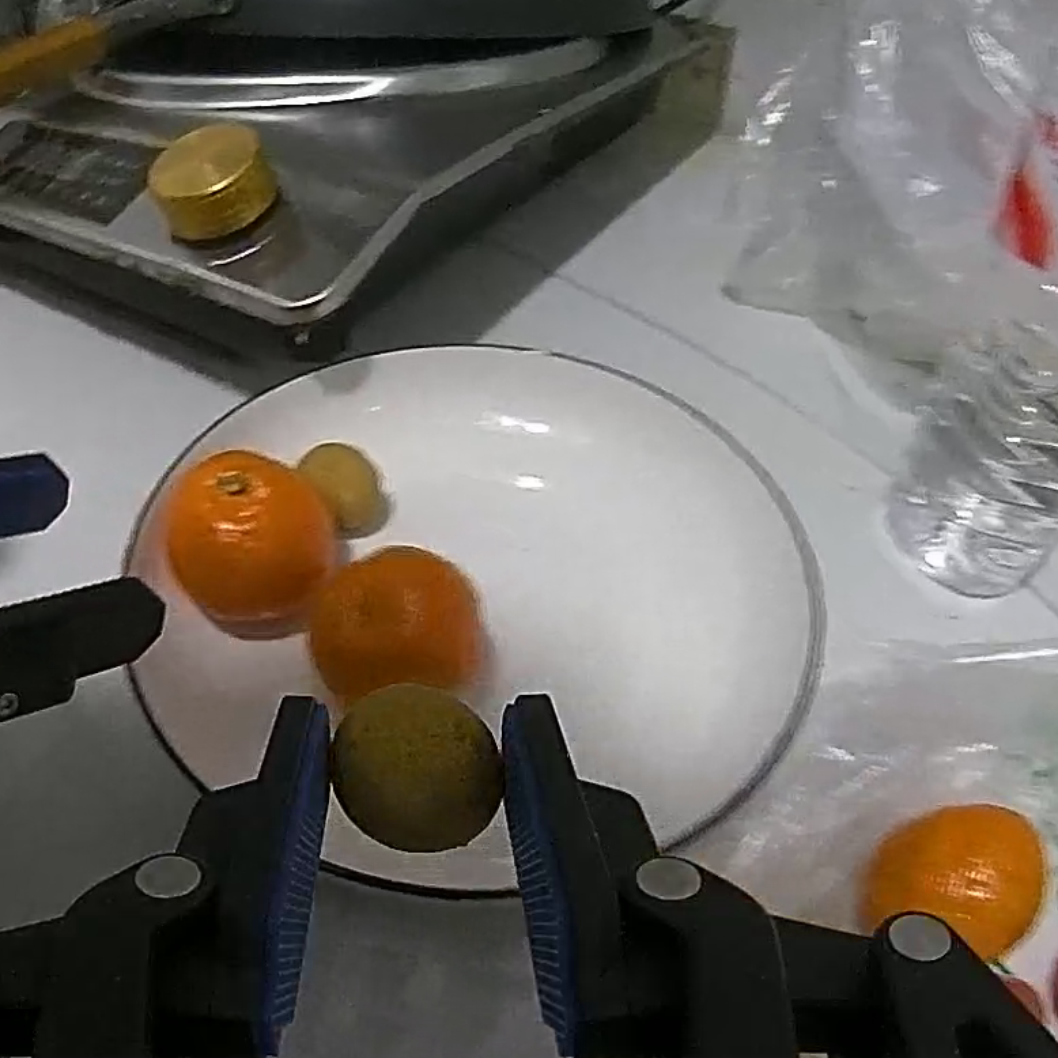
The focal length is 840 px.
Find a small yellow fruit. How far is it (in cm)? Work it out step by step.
Location: (344, 478)
Edges: (319, 445), (378, 528)
Size in the image = sqrt((378 - 319)**2 + (528 - 445)**2) = 102 px
Physical size ~ 2.9 cm
Depth = focal length * physical size / size in the image = 840 * 2.9 / 102 = 23.9 cm
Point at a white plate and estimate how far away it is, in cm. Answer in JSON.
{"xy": [646, 575], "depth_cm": 23.1}
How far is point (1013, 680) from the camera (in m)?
0.16
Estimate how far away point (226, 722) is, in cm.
19.4
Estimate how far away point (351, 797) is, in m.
0.11
